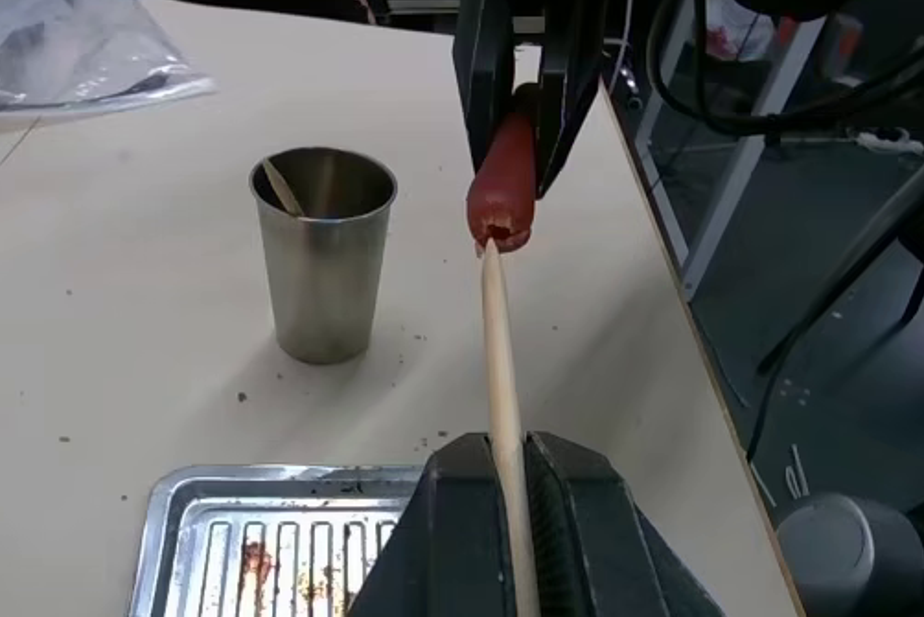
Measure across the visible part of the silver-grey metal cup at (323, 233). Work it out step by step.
Actual size ≈ 9.3 cm
Opposite edges: (323, 148), (323, 363)
Size in pixels = 363 - 148 = 215 px
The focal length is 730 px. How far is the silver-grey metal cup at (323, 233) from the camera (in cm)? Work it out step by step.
Distance from the camera = focal length × actual size / size in pixels = 730 × 9.3 / 215 = 31.6 cm
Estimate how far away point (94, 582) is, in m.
0.241
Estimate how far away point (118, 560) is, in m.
0.248
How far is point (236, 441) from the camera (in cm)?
29.3
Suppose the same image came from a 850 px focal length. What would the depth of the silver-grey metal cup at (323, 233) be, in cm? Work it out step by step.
Distance from the camera = focal length × actual size / size in pixels = 850 × 9.3 / 215 = 36.8 cm
